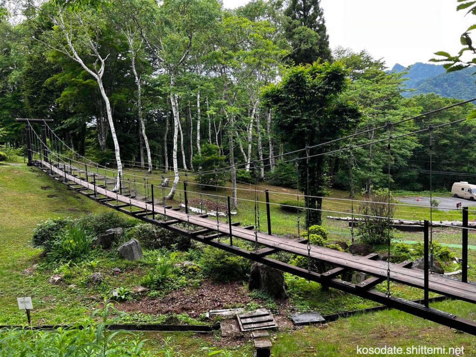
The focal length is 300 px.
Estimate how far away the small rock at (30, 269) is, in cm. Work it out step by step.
Edge pixels: (22, 273), (37, 265)
Actual span ~ 34.1 cm
Apparent span = sqrt((37 - 22)**2 + (273 - 265)**2) = 17 px
Depth = focal length * actual span / apparent span = 300 * 34.1 / 17 = 601.8 cm
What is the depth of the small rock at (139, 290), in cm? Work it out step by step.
Edge pixels: (131, 291), (147, 289)
Actual span ~ 30.6 cm
Apparent span = sqrt((147 - 131)**2 + (291 - 289)**2) = 16 px
Depth = focal length * actual span / apparent span = 300 * 30.6 / 16 = 573.8 cm
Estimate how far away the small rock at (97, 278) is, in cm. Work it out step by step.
Edge pixels: (88, 279), (103, 279)
Actual span ~ 28.7 cm
Apparent span = 103 - 88 = 15 px
Depth = focal length * actual span / apparent span = 300 * 28.7 / 15 = 574.0 cm
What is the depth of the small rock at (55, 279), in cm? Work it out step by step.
Edge pixels: (48, 280), (63, 277)
Actual span ~ 28.3 cm
Apparent span = sqrt((63 - 48)**2 + (280 - 277)**2) = 15 px
Depth = focal length * actual span / apparent span = 300 * 28.3 / 15 = 566.0 cm
